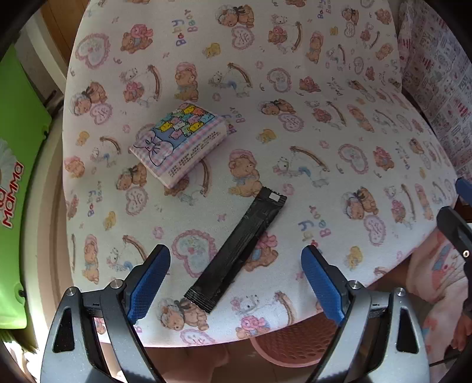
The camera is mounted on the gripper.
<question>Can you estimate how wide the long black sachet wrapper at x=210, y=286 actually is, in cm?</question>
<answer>1.9 cm</answer>
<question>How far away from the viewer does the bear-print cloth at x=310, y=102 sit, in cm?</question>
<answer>18.2 cm</answer>
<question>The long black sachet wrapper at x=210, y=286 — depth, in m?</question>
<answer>0.113 m</answer>
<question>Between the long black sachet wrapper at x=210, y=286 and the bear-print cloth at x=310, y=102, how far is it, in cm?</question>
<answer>21.5 cm</answer>
